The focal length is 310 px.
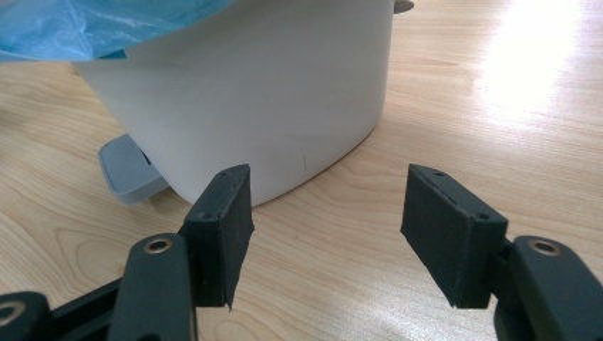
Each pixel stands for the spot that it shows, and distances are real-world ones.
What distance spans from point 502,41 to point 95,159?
390 mm

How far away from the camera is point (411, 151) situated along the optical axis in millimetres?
217

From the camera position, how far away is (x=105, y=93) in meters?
0.14

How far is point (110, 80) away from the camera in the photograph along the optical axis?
0.13 metres

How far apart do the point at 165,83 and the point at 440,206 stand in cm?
11.3

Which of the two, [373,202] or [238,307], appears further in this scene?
[373,202]

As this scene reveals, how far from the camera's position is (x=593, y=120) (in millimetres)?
211

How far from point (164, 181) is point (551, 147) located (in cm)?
25.2

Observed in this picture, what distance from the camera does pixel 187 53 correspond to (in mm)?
120

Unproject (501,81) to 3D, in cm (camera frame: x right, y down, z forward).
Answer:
(16.6, -7.3, 25.5)

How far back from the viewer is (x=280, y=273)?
170mm

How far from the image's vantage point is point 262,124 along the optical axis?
0.523ft

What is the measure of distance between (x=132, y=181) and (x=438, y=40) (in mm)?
310

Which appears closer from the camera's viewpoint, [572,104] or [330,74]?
[330,74]

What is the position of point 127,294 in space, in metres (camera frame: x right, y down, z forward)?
(-0.030, 0.022, 0.053)

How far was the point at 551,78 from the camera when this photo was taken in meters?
0.25

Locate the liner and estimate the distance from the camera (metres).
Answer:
(86,24), 0.089 metres

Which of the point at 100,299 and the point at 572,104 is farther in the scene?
the point at 572,104
